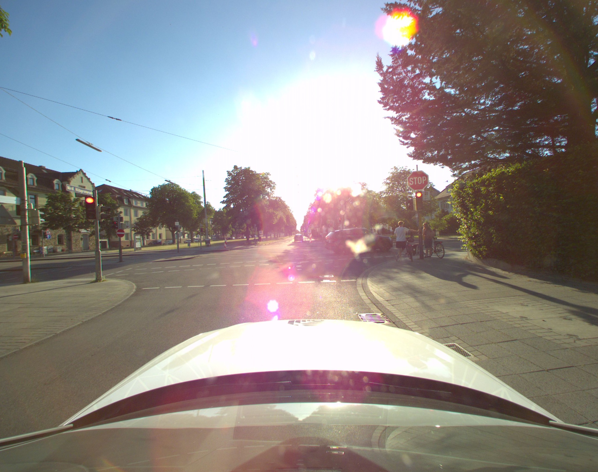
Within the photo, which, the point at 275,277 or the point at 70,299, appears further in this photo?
the point at 275,277

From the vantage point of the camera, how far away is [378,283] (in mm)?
6595

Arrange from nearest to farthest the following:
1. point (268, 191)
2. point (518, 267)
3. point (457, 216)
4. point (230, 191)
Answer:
point (518, 267), point (457, 216), point (230, 191), point (268, 191)

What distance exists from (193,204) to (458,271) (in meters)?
64.2

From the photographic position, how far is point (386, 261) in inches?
434

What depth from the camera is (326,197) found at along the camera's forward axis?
126ft

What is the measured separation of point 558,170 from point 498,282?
2702 millimetres

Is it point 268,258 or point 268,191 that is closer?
point 268,258

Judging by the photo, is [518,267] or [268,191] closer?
[518,267]

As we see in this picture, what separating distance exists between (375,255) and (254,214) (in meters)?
27.2

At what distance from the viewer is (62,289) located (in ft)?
22.6

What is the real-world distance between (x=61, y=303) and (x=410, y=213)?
3517 cm

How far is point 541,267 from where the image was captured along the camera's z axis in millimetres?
5637

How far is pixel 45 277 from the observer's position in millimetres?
10598

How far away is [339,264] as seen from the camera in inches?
419

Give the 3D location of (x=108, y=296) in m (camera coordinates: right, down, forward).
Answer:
(-5.18, 1.62, 5.94)

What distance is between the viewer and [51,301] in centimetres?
541

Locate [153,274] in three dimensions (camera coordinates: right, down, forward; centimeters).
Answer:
(-668, 174, 998)

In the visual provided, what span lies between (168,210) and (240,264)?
177 ft

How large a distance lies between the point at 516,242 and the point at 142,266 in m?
16.7

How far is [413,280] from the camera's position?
637 centimetres

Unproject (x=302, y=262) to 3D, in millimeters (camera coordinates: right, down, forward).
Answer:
(-57, 1426, 11794)

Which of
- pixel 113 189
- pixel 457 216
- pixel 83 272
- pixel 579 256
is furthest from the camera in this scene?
pixel 113 189
